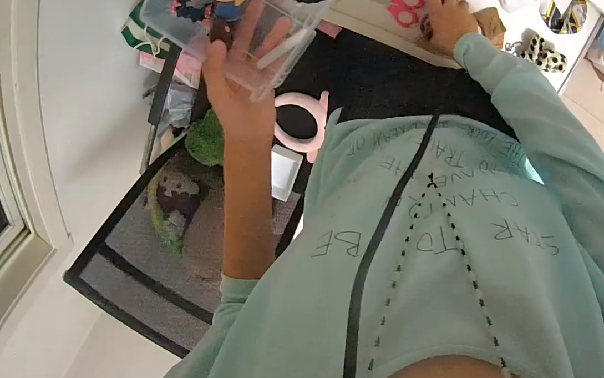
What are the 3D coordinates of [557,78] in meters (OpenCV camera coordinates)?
(0.415, -0.184, 0.425)

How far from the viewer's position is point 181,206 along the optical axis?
4.587 ft

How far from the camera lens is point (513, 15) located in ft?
1.355

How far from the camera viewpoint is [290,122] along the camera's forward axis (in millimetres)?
861

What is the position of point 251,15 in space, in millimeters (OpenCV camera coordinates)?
(-54, -163, 295)

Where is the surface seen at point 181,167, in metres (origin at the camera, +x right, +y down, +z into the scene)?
(-0.512, -0.085, 1.377)

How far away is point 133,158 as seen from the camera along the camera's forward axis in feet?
3.763

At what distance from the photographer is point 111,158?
3.684ft

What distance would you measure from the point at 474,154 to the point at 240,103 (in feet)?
0.820

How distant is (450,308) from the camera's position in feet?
0.590

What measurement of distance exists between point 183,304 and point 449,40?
0.732 metres

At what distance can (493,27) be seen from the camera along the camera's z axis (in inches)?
16.84

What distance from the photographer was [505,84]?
31.1 cm

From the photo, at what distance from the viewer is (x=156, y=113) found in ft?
2.509
